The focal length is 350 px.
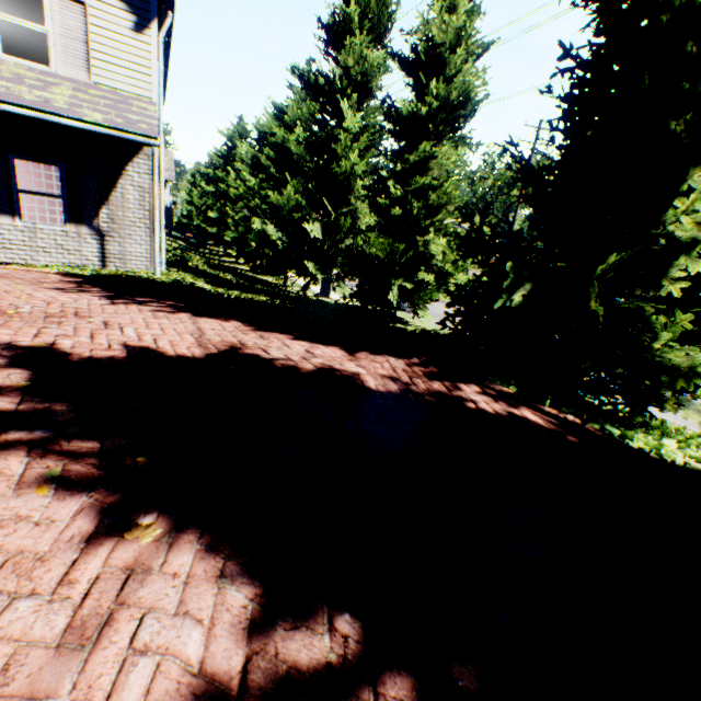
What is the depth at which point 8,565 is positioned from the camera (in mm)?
1609

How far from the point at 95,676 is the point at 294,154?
20332mm

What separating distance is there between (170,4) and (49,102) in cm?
404

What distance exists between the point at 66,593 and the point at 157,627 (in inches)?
17.4

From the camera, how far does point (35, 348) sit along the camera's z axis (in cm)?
376

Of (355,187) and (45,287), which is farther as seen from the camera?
(355,187)

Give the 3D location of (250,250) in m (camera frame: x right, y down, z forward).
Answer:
(-6.61, -6.61, 23.11)

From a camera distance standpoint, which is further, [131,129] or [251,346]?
[131,129]

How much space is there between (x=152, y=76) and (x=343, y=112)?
6513 mm

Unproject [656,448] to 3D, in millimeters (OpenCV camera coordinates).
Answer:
(3808, 1219, 4359)

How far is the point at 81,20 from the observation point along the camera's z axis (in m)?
8.08

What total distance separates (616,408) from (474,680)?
5379 mm

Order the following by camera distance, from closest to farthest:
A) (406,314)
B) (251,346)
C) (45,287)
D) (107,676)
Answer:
(107,676)
(251,346)
(45,287)
(406,314)

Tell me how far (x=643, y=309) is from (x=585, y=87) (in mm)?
3316

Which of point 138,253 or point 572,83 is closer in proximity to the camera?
point 572,83

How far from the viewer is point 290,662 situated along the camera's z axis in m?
1.55

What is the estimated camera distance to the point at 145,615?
158 centimetres

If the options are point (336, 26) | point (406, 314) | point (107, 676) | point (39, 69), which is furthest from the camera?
point (406, 314)

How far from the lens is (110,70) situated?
28.1ft

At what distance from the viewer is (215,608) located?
1.68 metres

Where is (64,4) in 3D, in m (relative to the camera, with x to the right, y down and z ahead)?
(-6.44, -7.77, 7.88)

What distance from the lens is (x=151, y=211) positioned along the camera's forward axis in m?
9.90

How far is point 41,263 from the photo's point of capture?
9.16 metres
